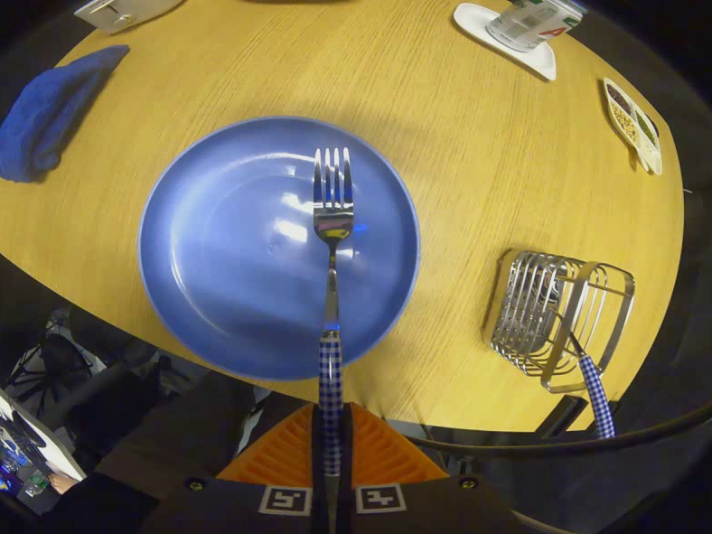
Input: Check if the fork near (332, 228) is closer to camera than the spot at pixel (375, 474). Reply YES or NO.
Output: NO.
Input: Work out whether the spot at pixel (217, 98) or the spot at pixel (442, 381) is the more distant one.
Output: The spot at pixel (442, 381).
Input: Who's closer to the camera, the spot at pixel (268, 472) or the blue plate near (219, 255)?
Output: The spot at pixel (268, 472).
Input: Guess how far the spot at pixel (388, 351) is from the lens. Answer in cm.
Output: 25.0 cm.
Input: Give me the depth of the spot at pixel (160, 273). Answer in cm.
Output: 19.5 cm.
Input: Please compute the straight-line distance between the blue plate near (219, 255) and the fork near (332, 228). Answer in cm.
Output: 9.8 cm.
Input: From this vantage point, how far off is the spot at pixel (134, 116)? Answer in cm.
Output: 18.7 cm.
